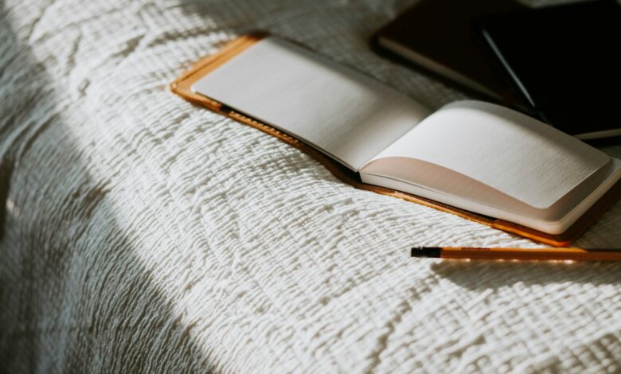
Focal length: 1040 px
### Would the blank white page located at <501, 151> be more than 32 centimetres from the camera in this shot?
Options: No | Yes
Yes

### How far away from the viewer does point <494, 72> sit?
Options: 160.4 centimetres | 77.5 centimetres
77.5 centimetres

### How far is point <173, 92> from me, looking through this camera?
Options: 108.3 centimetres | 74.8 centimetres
74.8 centimetres

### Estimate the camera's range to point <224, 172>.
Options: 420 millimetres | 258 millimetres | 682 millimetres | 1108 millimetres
682 millimetres

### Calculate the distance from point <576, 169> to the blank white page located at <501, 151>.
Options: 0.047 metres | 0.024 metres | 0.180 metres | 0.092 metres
0.047 metres

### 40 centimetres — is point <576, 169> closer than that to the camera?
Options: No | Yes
No

